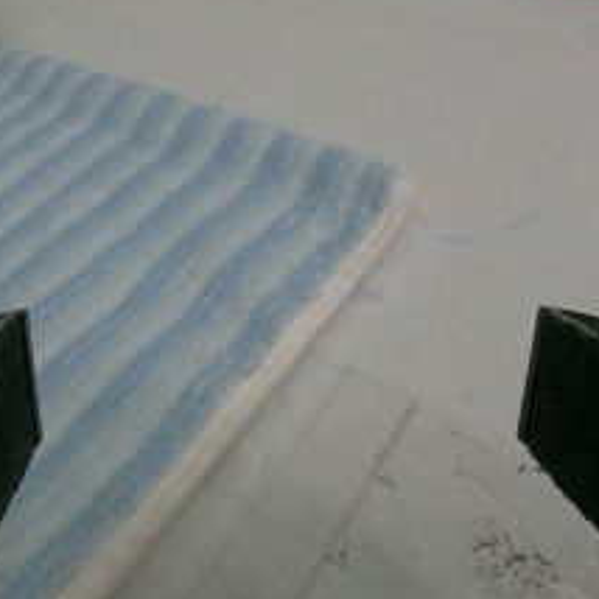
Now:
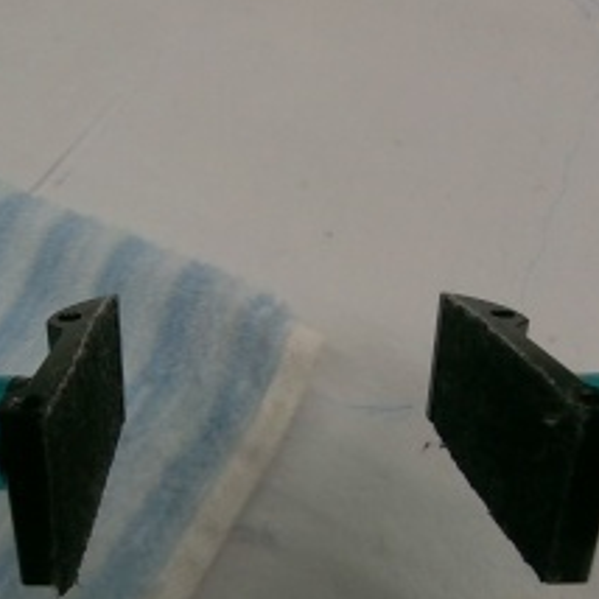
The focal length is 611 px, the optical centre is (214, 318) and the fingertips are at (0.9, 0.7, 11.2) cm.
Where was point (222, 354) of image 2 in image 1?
[352, 193]
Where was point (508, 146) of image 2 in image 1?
[539, 107]
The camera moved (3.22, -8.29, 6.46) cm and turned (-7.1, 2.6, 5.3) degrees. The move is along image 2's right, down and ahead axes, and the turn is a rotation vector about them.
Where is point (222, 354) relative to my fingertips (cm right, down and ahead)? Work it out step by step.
In image 1: (352, 193)
Lens distortion: small
Corrected for the turn = (352, 193) rotated by (7.1, -2.6, -5.3) degrees = (311, 102)
Parallax in y = 102 - 354 = -252 px
Pixels from centre = 102 - 318 = -216 px
Depth = (focal length * move down - pixels from centre * move ahead) / parallax = (611 * (-8.29) - (-216) * 6.46) / (-252) = (-5065.19 - (-1395.36)) / (-252) = -3669.83 / (-252) = 14.6 cm
Right of the camera = (x - centre x) * depth / focal length = (222 - 214) * 14.6 / 611 = 0.2 cm
Down from the camera = (y - centre y) * depth / focal length = (354 - 318) * 14.6 / 611 = 0.9 cm
Offset = (right, down, depth) - fingertips = (0.2, 0.9, 14.6) - (0.9, 0.7, 11.2) = (-0.7, 0.2, 3.4) cm
If I closed now, would that point be between the fingertips? no
